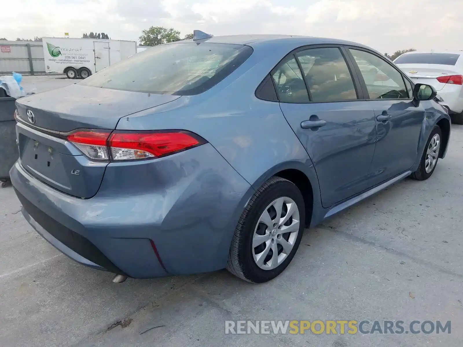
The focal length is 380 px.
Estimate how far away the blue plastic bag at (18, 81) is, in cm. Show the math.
Opposite edges: (12, 72), (22, 90)
Real span ≈ 26.1 cm
Span in the image = √((22 - 12)² + (90 - 72)²) = 21 px
Distance = focal length · real span / span in the image = 380 · 26.1 / 21 = 472.3 cm
